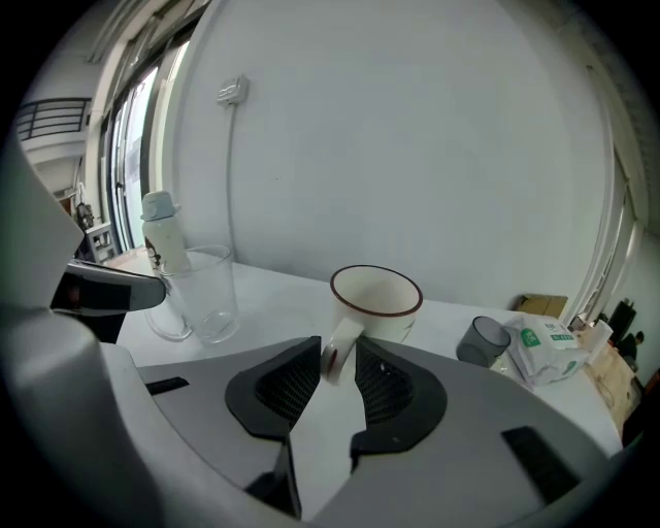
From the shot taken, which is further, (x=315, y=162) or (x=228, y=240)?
(x=228, y=240)

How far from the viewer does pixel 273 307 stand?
0.230 m

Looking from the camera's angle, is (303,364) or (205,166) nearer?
(303,364)

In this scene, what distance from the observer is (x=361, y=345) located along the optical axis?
0.094 meters

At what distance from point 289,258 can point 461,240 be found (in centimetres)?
49.1

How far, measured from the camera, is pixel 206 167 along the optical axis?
377mm

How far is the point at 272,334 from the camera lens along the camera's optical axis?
7.19 inches

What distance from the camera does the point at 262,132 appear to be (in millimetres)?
328

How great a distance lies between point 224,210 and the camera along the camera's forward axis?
42.5 centimetres

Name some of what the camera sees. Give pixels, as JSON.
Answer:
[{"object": "mug", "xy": [376, 299]}, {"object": "glass", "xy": [210, 289]}]

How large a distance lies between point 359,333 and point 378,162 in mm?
369

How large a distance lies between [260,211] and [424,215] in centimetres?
44.3

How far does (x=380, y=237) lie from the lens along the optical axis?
0.385m

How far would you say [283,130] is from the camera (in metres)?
0.321

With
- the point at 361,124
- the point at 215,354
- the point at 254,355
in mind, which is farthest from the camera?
the point at 361,124

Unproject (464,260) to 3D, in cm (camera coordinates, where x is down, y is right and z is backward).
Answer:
(-0.5, 37.3, -37.0)

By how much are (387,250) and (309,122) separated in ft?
1.255

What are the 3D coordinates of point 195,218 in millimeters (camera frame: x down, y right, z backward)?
(-163, -513, -450)
